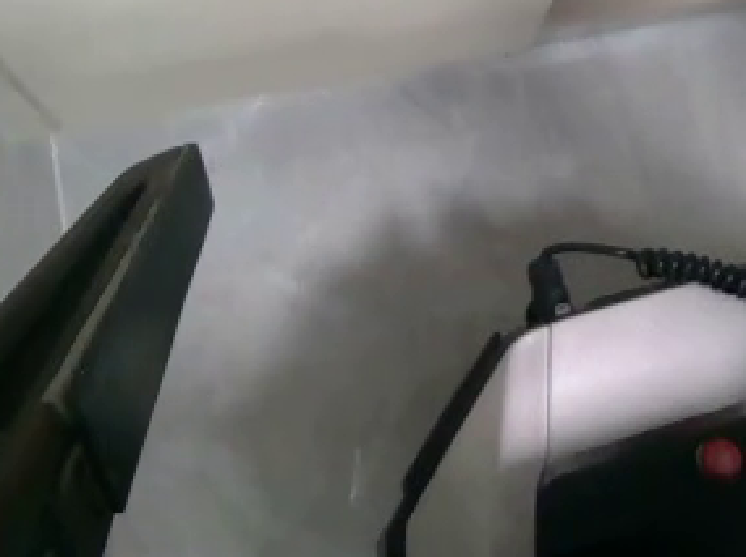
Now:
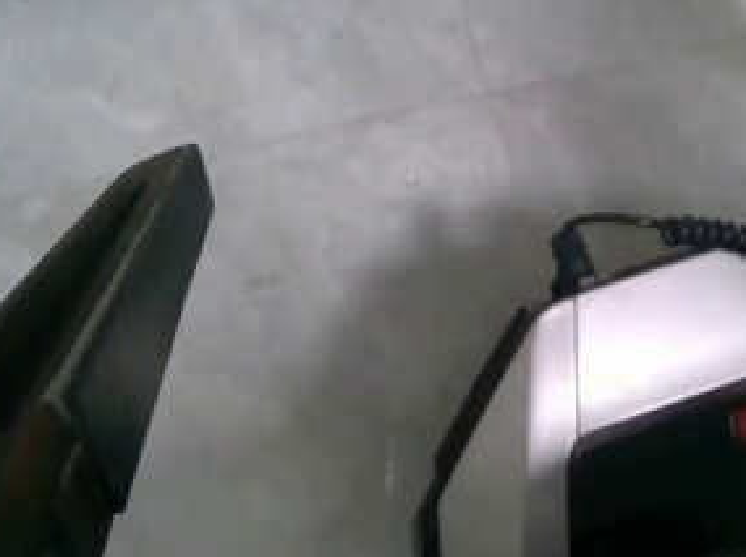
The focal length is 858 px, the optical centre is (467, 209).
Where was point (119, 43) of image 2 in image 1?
[307, 222]
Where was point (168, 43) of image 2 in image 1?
[357, 222]
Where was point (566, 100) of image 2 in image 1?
out of view
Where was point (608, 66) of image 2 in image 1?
out of view
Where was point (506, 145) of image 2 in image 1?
hidden
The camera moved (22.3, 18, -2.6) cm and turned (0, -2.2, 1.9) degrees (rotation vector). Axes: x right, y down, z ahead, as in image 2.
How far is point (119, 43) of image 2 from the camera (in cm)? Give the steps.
Same point in image 1: (307, 222)
Lens distortion: small
Without the rotation = (307, 222) rotated by (0, 2.2, -1.9) degrees = (341, 227)
Disparity in x = 341 - 119 = 222 px
Pixels from centre = 341 - 467 = -126 px
Depth = (focal length × move right - pixels from centre × move ahead) / disparity = (858 × 22.3 - (-126) × (-2.6)) / 222 = (19133.4 - 327.6) / 222 = 18805.8 / 222 = 84.7 cm
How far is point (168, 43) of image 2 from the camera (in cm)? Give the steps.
Same point in image 1: (357, 222)
Lens distortion: small
Without the rotation = (357, 222) rotated by (0, 2.2, -1.9) degrees = (391, 225)
Disparity in x = 391 - 168 = 223 px
Pixels from centre = 391 - 467 = -76 px
Depth = (focal length × move right - pixels from centre × move ahead) / disparity = (858 × 22.3 - (-76) × (-2.6)) / 223 = (19133.4 - 197.6) / 223 = 18935.8 / 223 = 84.9 cm
